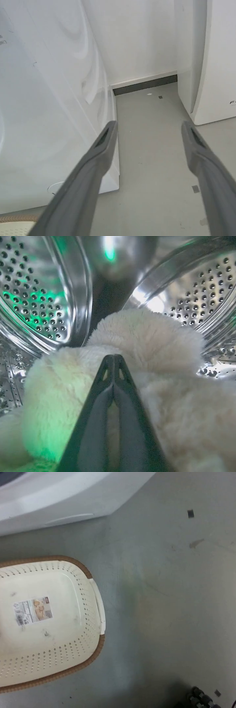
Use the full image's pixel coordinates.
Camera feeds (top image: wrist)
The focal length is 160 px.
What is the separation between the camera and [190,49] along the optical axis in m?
0.415

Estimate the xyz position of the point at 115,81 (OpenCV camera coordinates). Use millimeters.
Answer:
(-11, -183, 822)

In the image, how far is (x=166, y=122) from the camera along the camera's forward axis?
0.632m

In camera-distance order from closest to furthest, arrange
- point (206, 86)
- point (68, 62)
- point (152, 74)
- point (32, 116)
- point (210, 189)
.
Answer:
point (210, 189) → point (32, 116) → point (68, 62) → point (206, 86) → point (152, 74)

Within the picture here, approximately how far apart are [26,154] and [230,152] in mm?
544

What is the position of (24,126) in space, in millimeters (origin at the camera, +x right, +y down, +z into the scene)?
(-147, 14, 283)

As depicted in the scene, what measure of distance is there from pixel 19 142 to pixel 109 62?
55.1cm

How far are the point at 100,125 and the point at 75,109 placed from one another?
0.140 metres

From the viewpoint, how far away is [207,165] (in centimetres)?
7.2

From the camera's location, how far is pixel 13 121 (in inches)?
10.87

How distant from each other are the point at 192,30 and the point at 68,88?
325 millimetres

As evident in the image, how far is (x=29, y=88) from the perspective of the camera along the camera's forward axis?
9.31 inches

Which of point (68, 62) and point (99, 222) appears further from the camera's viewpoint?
point (99, 222)

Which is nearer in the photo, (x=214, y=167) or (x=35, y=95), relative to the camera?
(x=214, y=167)

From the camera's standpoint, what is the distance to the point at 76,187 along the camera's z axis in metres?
0.068

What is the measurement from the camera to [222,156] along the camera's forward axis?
464 millimetres

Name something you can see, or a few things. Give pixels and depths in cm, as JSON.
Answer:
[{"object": "white appliance", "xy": [232, 59], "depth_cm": 36.8}]

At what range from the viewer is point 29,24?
0.217 m
